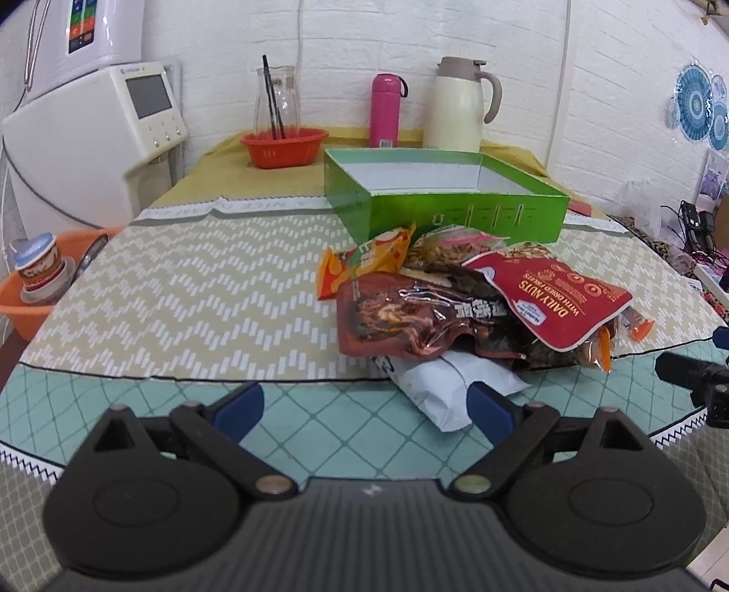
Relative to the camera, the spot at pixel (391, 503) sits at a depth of 5.4 cm.
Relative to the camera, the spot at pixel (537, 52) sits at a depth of 61.9 cm.
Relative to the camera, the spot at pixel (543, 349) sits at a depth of 22.4 cm.
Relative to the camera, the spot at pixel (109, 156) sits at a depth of 45.8 cm.
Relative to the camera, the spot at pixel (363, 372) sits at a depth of 22.4 cm.
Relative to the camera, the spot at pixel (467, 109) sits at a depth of 61.5 cm.
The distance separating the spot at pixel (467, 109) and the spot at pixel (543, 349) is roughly 59.5 cm.
